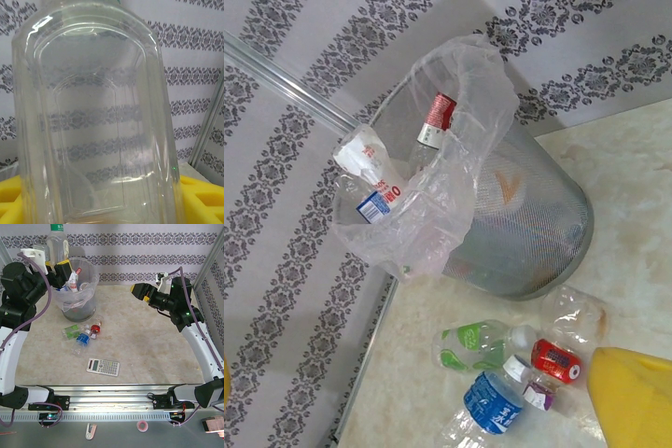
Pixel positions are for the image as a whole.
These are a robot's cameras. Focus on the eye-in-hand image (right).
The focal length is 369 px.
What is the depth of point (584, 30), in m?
0.456
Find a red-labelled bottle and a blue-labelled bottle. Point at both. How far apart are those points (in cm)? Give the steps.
Red-labelled bottle: pixel (555, 359), depth ≈ 41.0 cm
Blue-labelled bottle: pixel (489, 406), depth ≈ 44.0 cm
Difference in the image plane ≈ 9.5 cm
Depth difference = 44.0 - 41.0 = 3.0 cm
Straight-line distance = sqrt(difference in the image plane^2 + depth difference^2) = sqrt(9.5^2 + 3.0^2) = 10.0 cm
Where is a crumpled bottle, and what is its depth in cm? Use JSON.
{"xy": [576, 316], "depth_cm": 46.6}
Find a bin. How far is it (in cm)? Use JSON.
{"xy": [536, 224], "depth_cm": 44.1}
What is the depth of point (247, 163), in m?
0.755
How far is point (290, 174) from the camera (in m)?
0.805
